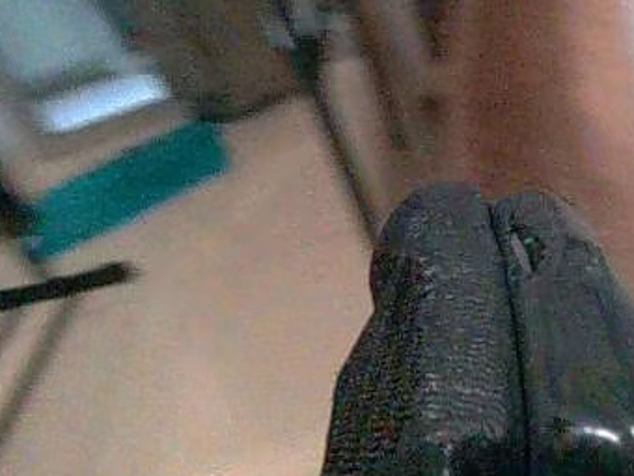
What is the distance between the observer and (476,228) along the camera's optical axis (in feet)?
0.242

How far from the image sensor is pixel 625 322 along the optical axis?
65mm

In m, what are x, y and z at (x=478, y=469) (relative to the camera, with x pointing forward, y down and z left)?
(0.058, 0.017, -0.012)

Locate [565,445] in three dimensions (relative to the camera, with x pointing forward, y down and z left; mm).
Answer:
(57, 16, -19)

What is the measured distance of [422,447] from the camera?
0.190ft

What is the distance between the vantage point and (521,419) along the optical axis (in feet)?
0.197

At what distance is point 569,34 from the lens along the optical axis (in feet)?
1.506

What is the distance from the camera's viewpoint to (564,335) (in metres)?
0.063

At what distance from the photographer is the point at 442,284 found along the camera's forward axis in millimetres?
67

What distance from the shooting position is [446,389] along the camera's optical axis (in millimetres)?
60

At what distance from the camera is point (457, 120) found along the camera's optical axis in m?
0.477
